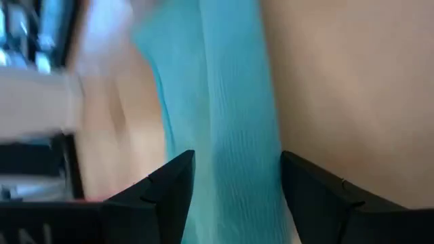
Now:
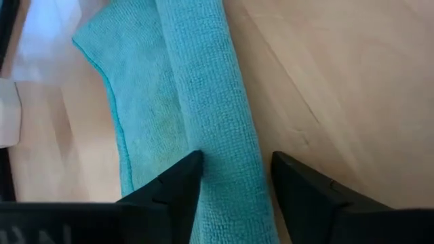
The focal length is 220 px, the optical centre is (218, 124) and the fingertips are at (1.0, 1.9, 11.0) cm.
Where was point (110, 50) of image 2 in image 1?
[161, 49]
